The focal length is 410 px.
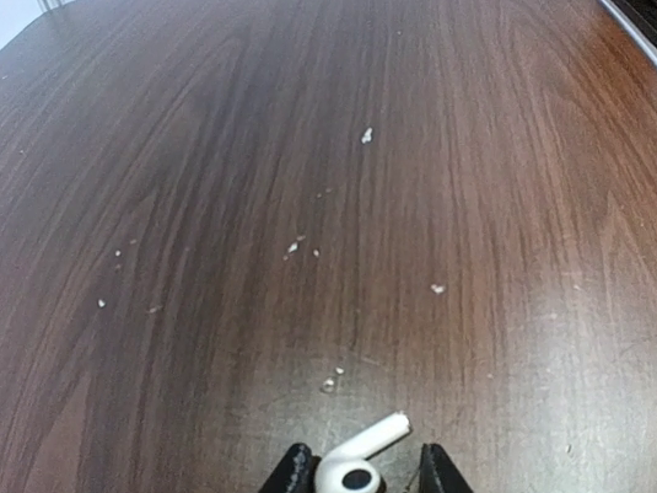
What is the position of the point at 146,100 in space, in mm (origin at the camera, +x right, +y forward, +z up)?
(-107, 217, 85)

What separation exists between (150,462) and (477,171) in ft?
0.493

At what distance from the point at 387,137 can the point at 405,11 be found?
0.446 ft

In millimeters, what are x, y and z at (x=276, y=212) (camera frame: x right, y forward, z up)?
(-19, 151, 13)

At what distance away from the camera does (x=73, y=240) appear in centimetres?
15.9

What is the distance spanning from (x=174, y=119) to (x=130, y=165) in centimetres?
3.5

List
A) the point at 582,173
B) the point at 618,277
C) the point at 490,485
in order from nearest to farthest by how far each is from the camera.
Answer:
the point at 490,485
the point at 618,277
the point at 582,173

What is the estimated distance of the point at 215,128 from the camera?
0.188 metres

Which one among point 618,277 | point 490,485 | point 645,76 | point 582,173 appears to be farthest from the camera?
point 645,76

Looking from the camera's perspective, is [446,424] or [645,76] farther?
[645,76]

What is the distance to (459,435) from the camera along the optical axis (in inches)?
3.81

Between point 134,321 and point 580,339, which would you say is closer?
point 580,339

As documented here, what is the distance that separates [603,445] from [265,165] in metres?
0.155

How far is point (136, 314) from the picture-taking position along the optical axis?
133 millimetres

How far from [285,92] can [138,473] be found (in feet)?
0.574

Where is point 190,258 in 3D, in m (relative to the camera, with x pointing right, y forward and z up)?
(-0.049, 0.143, -0.004)

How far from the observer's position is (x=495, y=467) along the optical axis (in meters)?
0.090

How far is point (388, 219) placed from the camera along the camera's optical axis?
0.464 feet

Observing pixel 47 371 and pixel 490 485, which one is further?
pixel 47 371

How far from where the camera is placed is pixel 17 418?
0.372ft

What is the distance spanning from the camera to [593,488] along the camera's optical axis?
0.080m

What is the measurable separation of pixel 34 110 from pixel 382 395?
311 mm

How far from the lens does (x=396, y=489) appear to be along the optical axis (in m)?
0.092
